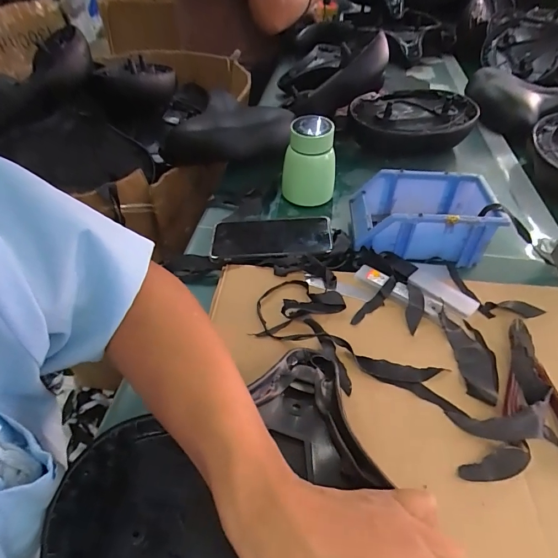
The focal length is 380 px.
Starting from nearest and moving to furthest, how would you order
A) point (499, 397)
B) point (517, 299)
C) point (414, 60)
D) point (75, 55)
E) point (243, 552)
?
point (243, 552) → point (499, 397) → point (517, 299) → point (75, 55) → point (414, 60)

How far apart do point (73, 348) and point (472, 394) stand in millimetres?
348

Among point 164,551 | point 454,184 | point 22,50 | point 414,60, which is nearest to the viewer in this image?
point 164,551

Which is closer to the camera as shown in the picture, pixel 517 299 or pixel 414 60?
pixel 517 299

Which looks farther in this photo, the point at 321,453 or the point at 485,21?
the point at 485,21

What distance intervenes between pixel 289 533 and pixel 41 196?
0.225 metres

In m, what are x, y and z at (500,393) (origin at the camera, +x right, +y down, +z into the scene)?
(0.211, 0.109, 0.360)

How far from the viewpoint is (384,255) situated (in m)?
0.492

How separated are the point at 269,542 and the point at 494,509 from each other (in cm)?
22.1

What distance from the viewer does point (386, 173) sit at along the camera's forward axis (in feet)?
1.790

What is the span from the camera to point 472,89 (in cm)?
91.1

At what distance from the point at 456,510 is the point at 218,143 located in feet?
1.957

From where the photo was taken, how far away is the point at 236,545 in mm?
179

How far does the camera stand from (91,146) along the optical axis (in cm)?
72.7

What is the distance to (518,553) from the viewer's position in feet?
0.912

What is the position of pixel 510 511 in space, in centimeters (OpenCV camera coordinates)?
(18.1, 18.1, 29.6)

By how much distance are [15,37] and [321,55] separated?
137.6 cm

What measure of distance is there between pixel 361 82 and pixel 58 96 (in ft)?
1.922

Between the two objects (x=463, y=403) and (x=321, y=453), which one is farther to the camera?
(x=463, y=403)

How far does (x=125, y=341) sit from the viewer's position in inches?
9.98

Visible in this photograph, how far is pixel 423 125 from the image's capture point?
2.384 ft

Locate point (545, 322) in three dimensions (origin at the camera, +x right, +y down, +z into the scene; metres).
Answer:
(0.301, 0.050, 0.430)

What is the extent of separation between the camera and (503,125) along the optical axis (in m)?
0.876
